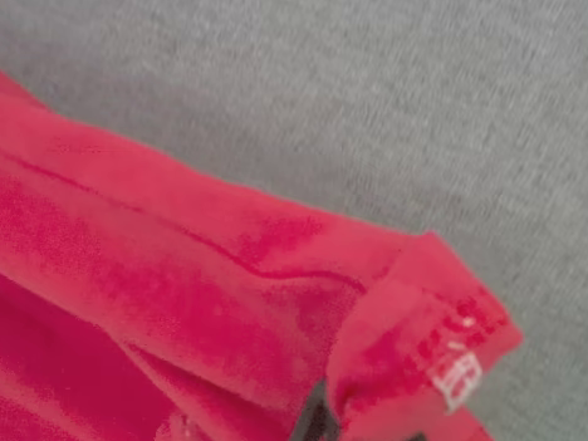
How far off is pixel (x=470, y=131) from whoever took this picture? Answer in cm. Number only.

18.7

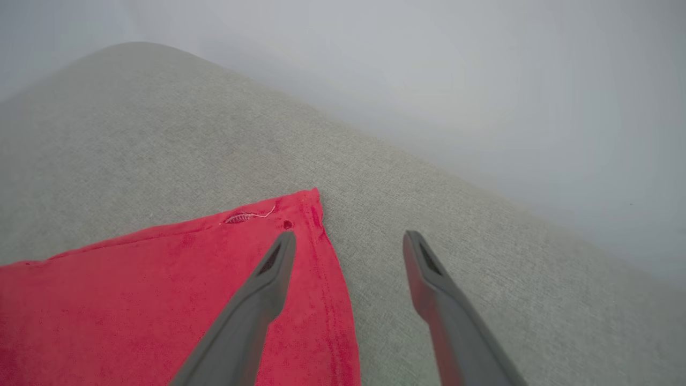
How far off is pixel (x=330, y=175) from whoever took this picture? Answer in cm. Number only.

24.5

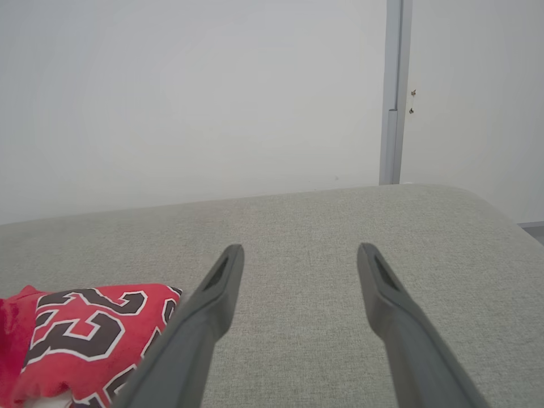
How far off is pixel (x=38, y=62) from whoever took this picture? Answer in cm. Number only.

59.5

